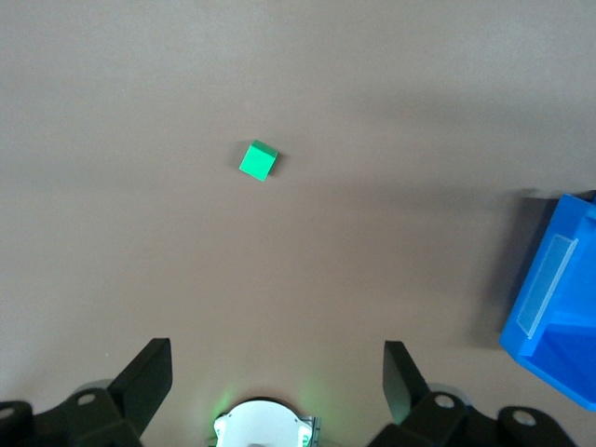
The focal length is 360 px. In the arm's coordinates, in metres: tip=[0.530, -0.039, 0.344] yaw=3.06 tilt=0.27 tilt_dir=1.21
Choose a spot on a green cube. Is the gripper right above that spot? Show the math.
Green cube: at (257, 163)
Going straight down, the gripper lands at: (311, 186)
Error right in the picture: about -0.067 m
Error up in the picture: about 0.036 m
Picture right, in the arm's axes = (cos(yaw), sin(yaw)) = (cos(3.06), sin(3.06)) = (-0.997, 0.082)
Picture up, in the arm's axes = (-sin(yaw), cos(yaw)) = (-0.082, -0.997)
Move = error right * picture right + error up * picture up = -0.067 * (-0.997, 0.082) + 0.036 * (-0.082, -0.997) = (0.064, -0.041) m
Goal = tip + move = (0.530, -0.039) + (0.064, -0.041) = (0.594, -0.080) m
Length of the move = sqrt(0.064^2 + (-0.041)^2) = 0.076 m
Lined up (within 0.02 m)? 0.076 >= 0.02, so no
